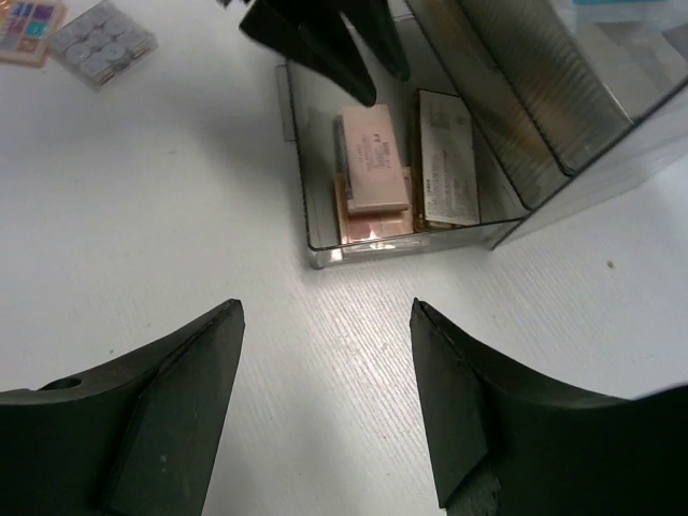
**Question:** Is the multicoloured palette at x=27, y=22 on the gripper's right or left side? Answer in a sentence.
**Answer:** For alignment with the multicoloured palette at x=27, y=22, the direction of travel is left.

**Question:** Is the white printed label at x=449, y=183 on the gripper's right or left side? Answer in a sentence.
**Answer:** For alignment with the white printed label at x=449, y=183, the direction of travel is right.

**Question:** gripper pushed 10 cm where it points... still short of the white printed label at x=449, y=183?
**Answer:** Yes.

**Question:** What forward distance along the gripper's pointing direction separates the fingertips from the multicoloured palette at x=27, y=22? Report lengths in centimetres. Answer in a sentence.
**Answer:** Measured along the approach axis, the fingertips are short of the multicoloured palette at x=27, y=22 by 32.5 cm.

